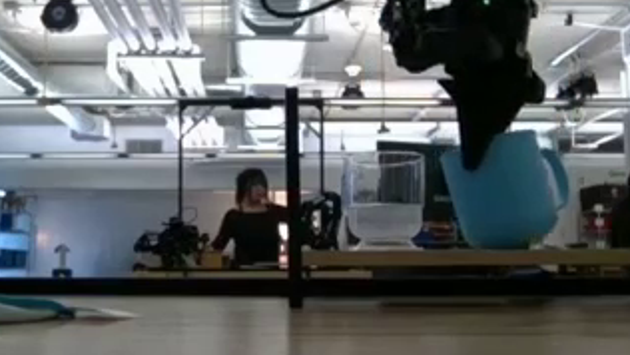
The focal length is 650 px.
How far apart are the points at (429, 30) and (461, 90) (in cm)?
7.6
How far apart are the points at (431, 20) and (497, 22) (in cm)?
5.4
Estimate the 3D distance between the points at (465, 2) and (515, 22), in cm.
4.4
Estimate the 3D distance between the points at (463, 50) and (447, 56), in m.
0.012
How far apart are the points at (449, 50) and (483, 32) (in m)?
0.026
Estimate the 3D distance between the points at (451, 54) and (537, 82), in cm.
15.2
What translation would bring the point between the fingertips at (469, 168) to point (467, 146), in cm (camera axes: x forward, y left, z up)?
-0.9, 0.5, 1.8
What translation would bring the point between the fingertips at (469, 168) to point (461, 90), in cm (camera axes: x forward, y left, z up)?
-1.7, 1.2, 6.4
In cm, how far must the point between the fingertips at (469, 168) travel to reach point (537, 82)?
10.7
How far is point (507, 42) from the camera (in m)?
0.520
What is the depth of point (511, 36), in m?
0.524
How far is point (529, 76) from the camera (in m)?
0.584
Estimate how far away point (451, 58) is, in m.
0.474
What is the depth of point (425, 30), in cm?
48.6
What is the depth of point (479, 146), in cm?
54.0
